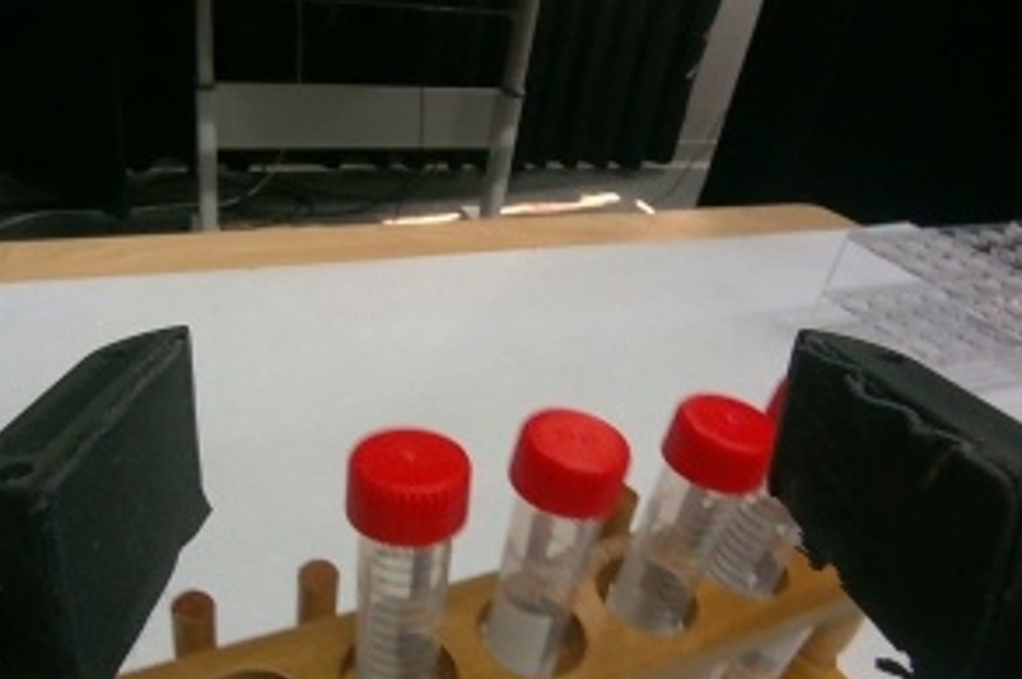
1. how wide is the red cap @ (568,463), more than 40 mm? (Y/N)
N
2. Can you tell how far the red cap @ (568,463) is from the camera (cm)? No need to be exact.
13
